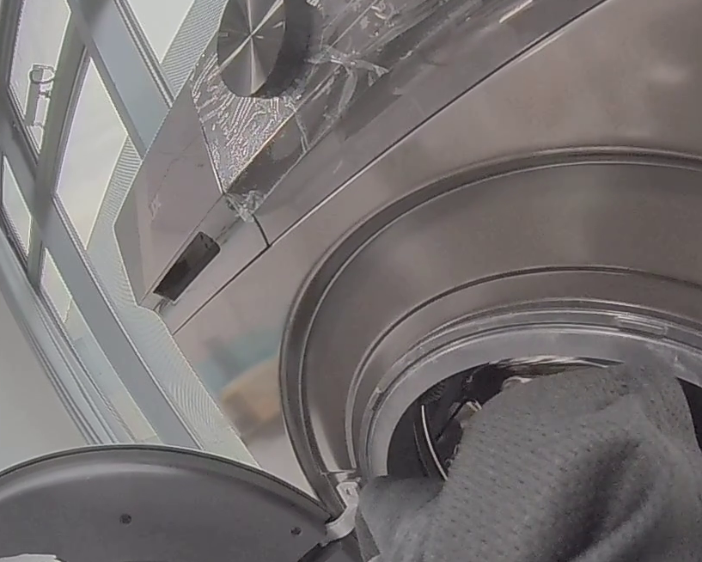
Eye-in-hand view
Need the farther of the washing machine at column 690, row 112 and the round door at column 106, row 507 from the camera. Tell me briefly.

The more distant is the round door.

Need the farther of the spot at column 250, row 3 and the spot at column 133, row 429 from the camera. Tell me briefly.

The more distant is the spot at column 133, row 429.

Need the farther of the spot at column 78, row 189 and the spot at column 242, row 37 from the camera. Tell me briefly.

The more distant is the spot at column 78, row 189.

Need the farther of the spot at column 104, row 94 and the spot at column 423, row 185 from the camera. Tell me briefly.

The more distant is the spot at column 104, row 94.

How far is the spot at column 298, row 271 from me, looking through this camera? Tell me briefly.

26.1cm.

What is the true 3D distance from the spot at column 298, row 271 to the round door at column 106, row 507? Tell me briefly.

That's roughly 21.7cm.

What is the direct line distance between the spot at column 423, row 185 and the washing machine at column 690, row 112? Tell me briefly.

Looks like 10.8cm.

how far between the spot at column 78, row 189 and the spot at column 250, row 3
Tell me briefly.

~235.3cm

